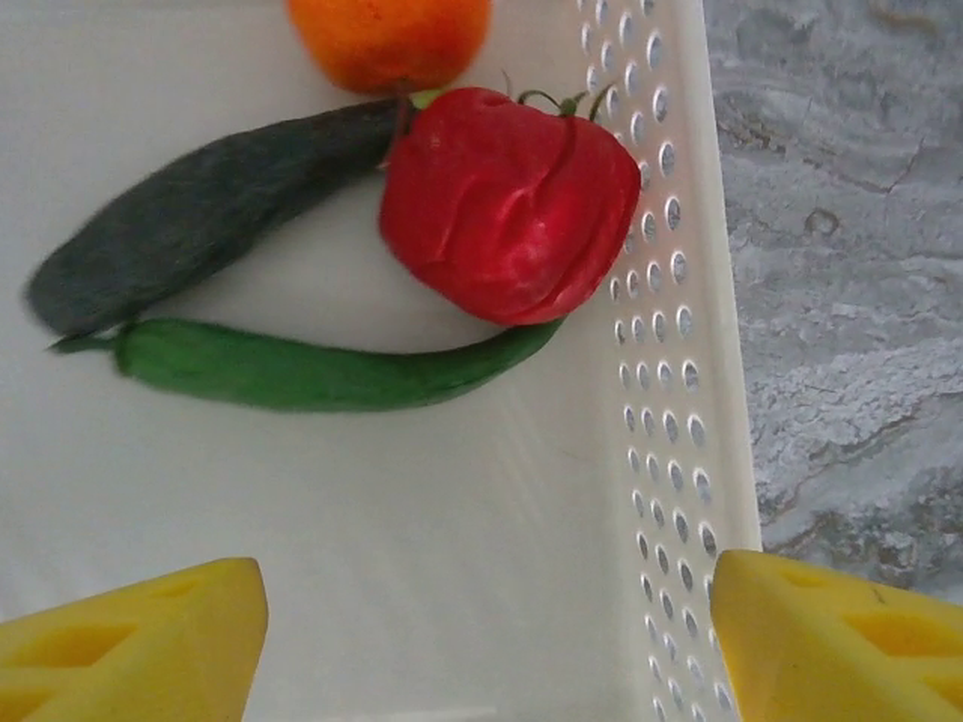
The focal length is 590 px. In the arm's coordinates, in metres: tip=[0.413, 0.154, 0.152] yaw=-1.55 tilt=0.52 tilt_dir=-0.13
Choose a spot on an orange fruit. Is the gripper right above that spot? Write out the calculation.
Orange fruit: pixel (388, 30)
Spot straight below the gripper: (460, 484)
Offset right in the picture ≈ -0.020 m
Offset up in the picture ≈ 0.134 m
Picture right, in the arm's axes = (cos(yaw), sin(yaw)) = (cos(-1.55), sin(-1.55)) = (0.021, -1.000)
Picture up, in the arm's axes = (-sin(yaw), cos(yaw)) = (1.000, 0.021)
Move = offset right · picture right + offset up · picture up = -0.020 · (0.021, -1.000) + 0.134 · (1.000, 0.021) = (0.134, 0.023) m
Target = tip + move = (0.413, 0.154) + (0.134, 0.023) = (0.547, 0.177) m
Length of the move = √(0.134² + 0.023²) = 0.136 m
Lined up (within 0.02 m)? 0.136 ≥ 0.02, so no
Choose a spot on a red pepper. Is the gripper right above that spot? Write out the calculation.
Red pepper: pixel (504, 203)
Spot straight below the gripper: (460, 484)
Offset right in the picture ≈ 0.010 m
Offset up in the picture ≈ 0.079 m
Picture right, in the arm's axes = (cos(yaw), sin(yaw)) = (cos(-1.55), sin(-1.55)) = (0.021, -1.000)
Picture up, in the arm's axes = (-sin(yaw), cos(yaw)) = (1.000, 0.021)
Move = offset right · picture right + offset up · picture up = 0.010 · (0.021, -1.000) + 0.079 · (1.000, 0.021) = (0.079, -0.008) m
Target = tip + move = (0.413, 0.154) + (0.079, -0.008) = (0.492, 0.146) m
Length of the move = √(0.079² + (-0.008)²) = 0.079 m
Lined up (within 0.02 m)? 0.079 ≥ 0.02, so no
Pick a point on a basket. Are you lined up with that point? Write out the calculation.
Basket: pixel (662, 378)
Spot straight below the gripper: (460, 484)
Offset right in the picture ≈ 0.058 m
Offset up in the picture ≈ 0.035 m
Picture right, in the arm's axes = (cos(yaw), sin(yaw)) = (cos(-1.55), sin(-1.55)) = (0.021, -1.000)
Picture up, in the arm's axes = (-sin(yaw), cos(yaw)) = (1.000, 0.021)
Move = offset right · picture right + offset up · picture up = 0.058 · (0.021, -1.000) + 0.035 · (1.000, 0.021) = (0.036, -0.057) m
Target = tip + move = (0.413, 0.154) + (0.036, -0.057) = (0.449, 0.097) m
Length of the move = √(0.036² + (-0.057)²) = 0.067 m
Lined up (within 0.02 m)? 0.067 ≥ 0.02, so no
